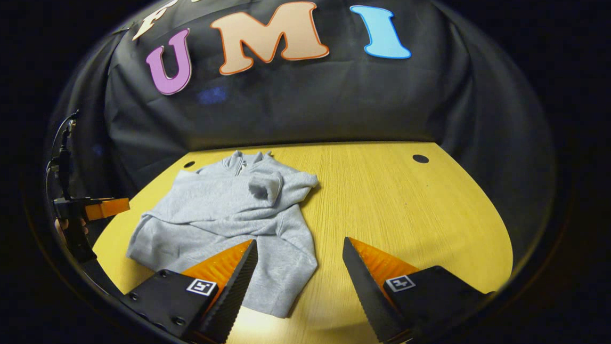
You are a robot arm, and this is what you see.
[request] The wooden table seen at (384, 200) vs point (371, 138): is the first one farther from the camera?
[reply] No.
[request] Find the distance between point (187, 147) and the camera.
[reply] 67.0 centimetres.
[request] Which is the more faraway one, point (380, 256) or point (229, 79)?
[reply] Point (229, 79).
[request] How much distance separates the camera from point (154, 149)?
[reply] 59.3 centimetres.
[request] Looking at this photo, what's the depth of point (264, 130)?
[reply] 59.7 centimetres.
